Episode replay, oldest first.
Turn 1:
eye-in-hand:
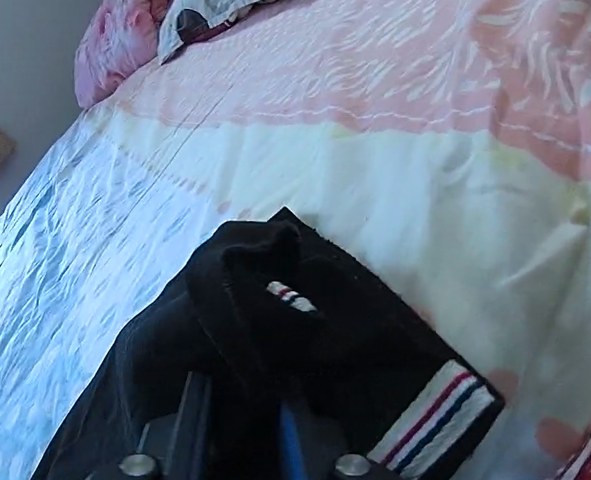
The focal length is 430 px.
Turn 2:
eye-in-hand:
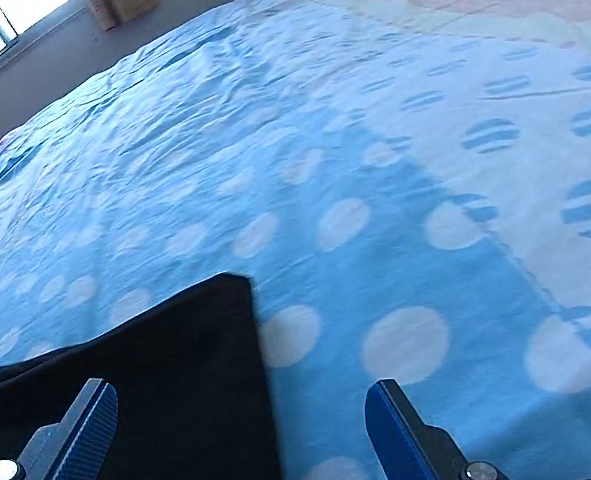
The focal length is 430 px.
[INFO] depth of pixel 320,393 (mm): 146
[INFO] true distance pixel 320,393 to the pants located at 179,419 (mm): 60
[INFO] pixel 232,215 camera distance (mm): 264
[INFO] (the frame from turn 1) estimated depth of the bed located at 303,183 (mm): 202
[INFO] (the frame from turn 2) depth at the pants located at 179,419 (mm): 157
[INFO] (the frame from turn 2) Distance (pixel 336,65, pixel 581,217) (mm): 337
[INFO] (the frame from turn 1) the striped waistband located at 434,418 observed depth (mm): 99
